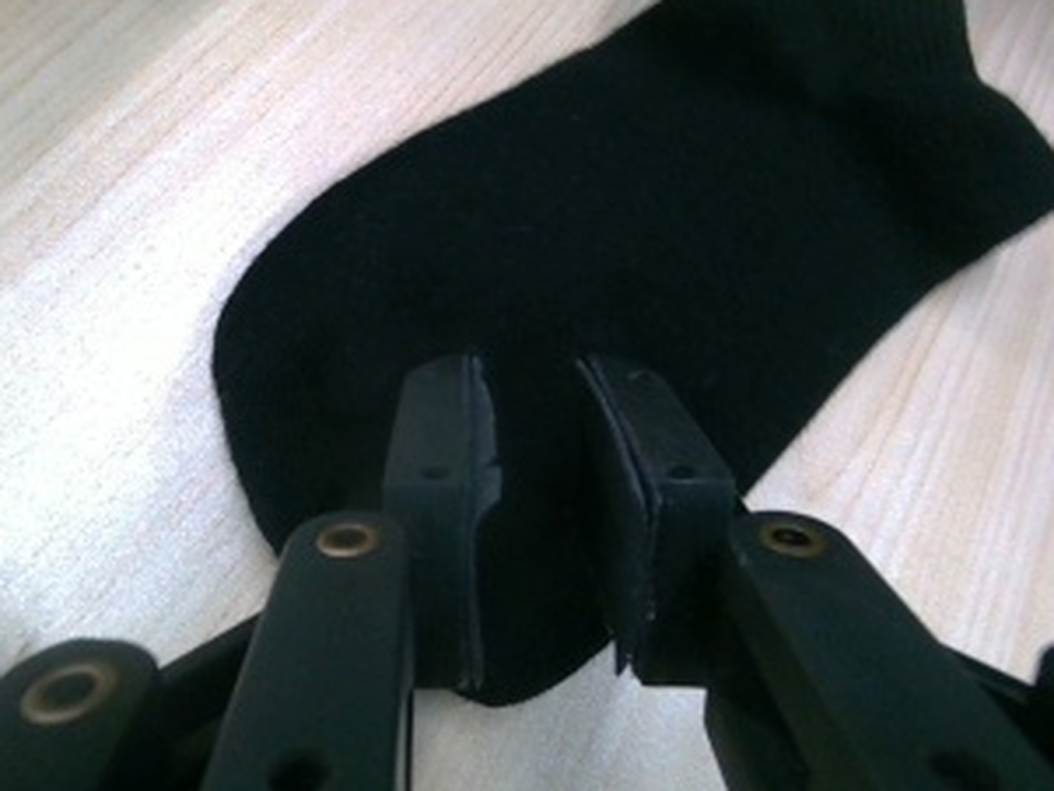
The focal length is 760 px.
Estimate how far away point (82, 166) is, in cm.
11.1
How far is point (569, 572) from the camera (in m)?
0.095
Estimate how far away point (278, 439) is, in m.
0.104
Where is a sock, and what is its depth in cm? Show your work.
Location: (688, 211)
Edge pixels: (476, 107), (792, 435)
Apparent span = sqrt((792 - 476)^2 + (435 - 107)^2) = 455 px
Real span ≈ 8.0 cm
Distance from the camera = focal length * real span / apparent span = 760 * 8.0 / 455 = 13.4 cm
